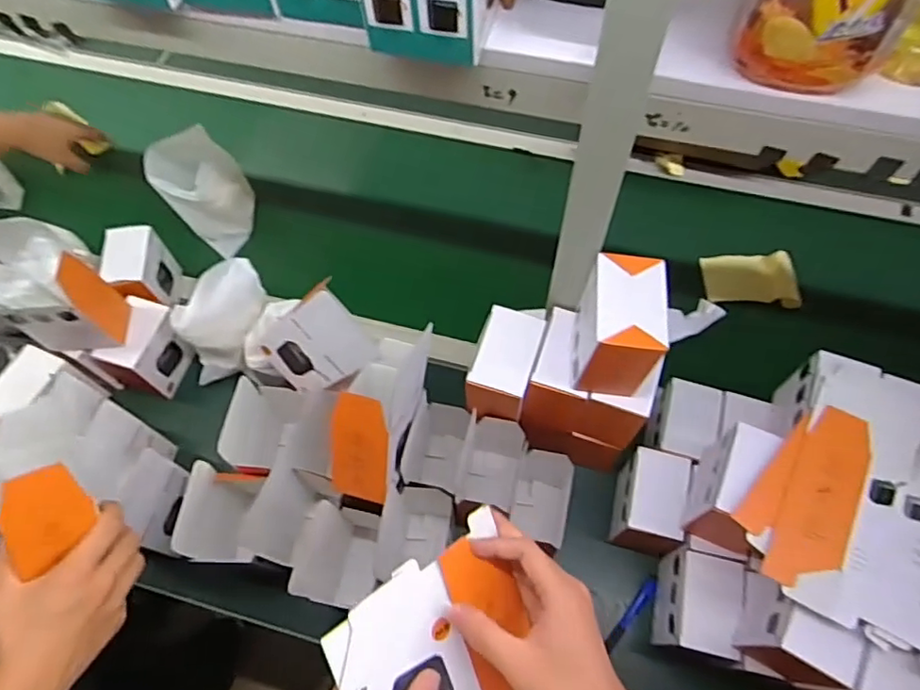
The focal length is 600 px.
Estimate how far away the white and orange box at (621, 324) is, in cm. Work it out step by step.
Edges: (627, 254), (617, 396)
True size ≈ 14.0 cm
Size in the image = √((627 - 617)² + (396 - 254)²) = 142 px
Depth = focal length × true size / size in the image = 600 × 14.0 / 142 = 59.2 cm
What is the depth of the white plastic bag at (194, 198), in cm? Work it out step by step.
Edges: (153, 143), (249, 238)
True size ≈ 21.3 cm
Size in the image = √((249 - 153)² + (238 - 143)²) = 135 px
Depth = focal length × true size / size in the image = 600 × 21.3 / 135 = 94.7 cm
